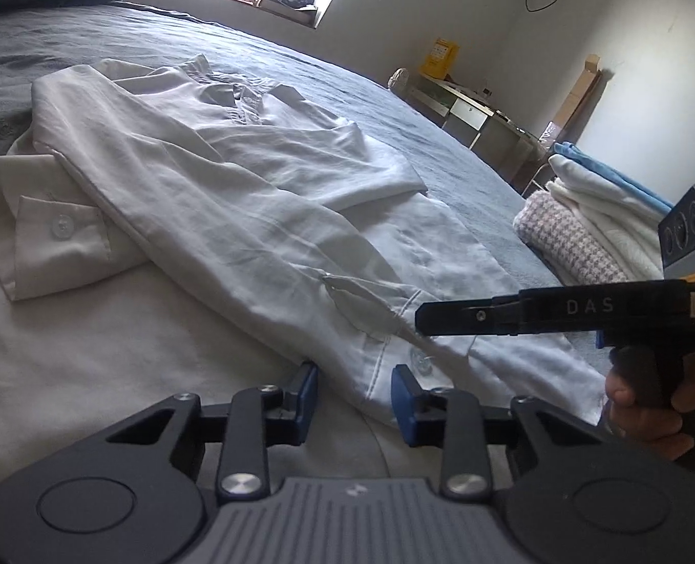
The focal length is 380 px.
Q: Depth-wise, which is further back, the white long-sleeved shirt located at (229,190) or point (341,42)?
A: point (341,42)
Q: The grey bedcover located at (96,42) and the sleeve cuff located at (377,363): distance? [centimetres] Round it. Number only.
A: 71
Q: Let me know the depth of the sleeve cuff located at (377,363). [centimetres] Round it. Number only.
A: 17
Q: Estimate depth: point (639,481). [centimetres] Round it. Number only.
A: 5
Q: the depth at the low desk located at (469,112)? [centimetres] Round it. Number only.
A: 184
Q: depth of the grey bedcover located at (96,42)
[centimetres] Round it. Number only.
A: 46
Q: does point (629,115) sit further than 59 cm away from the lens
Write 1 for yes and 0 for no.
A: 1
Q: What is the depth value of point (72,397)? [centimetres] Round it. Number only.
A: 10
